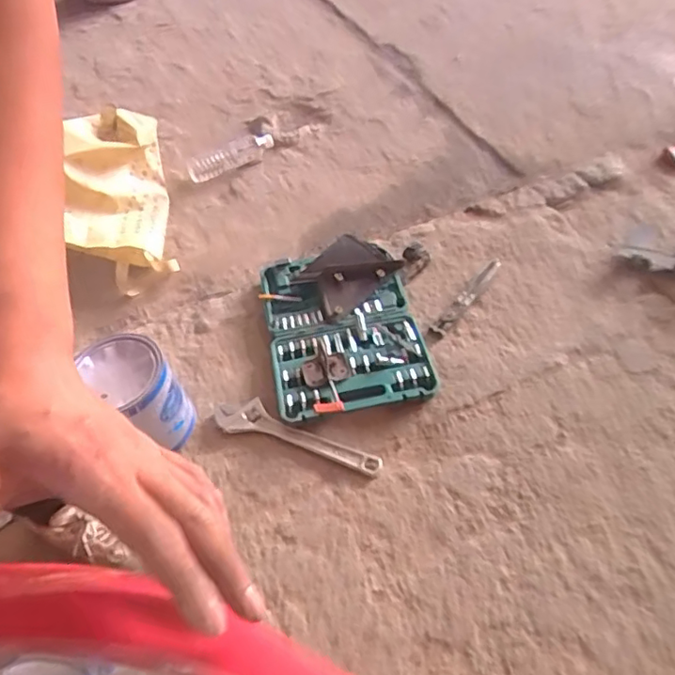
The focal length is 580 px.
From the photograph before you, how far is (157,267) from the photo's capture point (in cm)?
126.4

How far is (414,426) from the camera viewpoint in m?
0.974

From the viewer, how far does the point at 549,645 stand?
0.754 metres

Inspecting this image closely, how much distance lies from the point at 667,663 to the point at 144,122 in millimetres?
1426

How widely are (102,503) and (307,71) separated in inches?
71.83

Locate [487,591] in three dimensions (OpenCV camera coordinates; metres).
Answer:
(0.207, 0.351, 0.802)

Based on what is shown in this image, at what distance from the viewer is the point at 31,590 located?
0.287 meters

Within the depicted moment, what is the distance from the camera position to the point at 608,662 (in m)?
0.735

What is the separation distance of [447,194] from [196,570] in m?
1.314

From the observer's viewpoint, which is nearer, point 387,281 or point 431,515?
point 431,515

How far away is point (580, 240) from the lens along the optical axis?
1.283m

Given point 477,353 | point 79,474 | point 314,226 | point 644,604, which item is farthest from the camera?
point 314,226

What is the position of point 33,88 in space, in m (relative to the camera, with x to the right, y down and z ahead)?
(-0.160, -0.131, 0.306)

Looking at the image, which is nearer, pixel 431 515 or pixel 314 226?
pixel 431 515

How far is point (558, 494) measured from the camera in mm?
892

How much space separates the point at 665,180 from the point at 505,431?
860 mm

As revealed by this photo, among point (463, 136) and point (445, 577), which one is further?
point (463, 136)

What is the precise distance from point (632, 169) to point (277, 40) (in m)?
1.235

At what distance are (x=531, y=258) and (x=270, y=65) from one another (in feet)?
3.739

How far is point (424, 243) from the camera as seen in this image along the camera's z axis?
4.154 ft

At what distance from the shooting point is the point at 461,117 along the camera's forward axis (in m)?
1.628

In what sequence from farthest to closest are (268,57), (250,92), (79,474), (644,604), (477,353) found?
(268,57), (250,92), (477,353), (644,604), (79,474)

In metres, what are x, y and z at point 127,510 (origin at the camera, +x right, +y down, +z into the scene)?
(-0.088, 0.073, 0.245)
